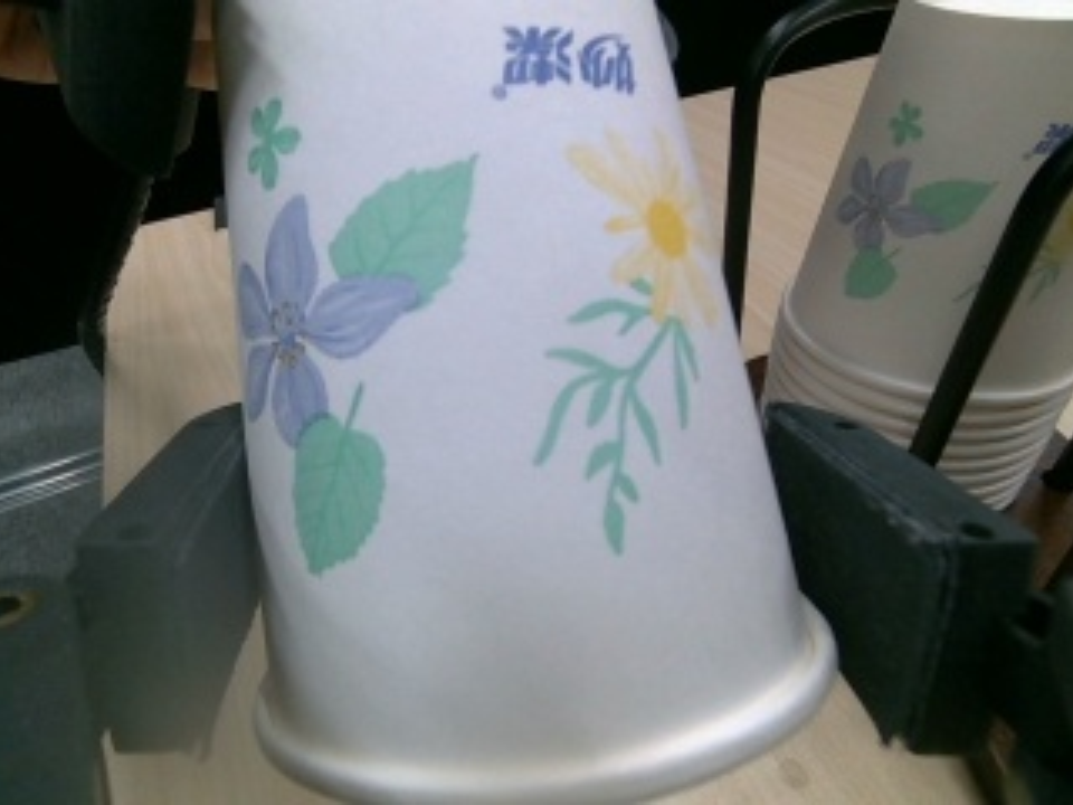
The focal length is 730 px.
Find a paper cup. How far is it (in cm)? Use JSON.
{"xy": [551, 638], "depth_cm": 5.4}
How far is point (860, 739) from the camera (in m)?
0.166
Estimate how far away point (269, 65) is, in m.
0.065
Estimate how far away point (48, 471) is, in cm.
125.0
